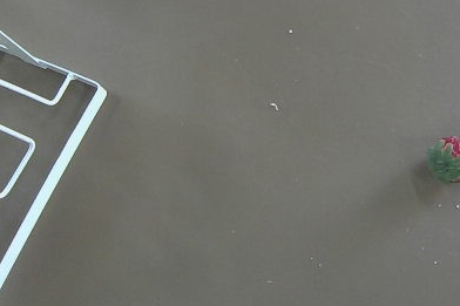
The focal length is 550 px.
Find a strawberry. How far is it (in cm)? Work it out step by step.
Position in the image: (451, 156)
Opposite edges: (451, 136), (451, 182)
Size in pixels = 182 - 136 = 46 px
Physical size ≈ 3.1 cm
Distance from the camera = focal length * physical size / size in pixels = 550 * 3.1 / 46 = 37.1 cm
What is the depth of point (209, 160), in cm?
39.6
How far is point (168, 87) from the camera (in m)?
0.417
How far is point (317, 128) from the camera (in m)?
0.403
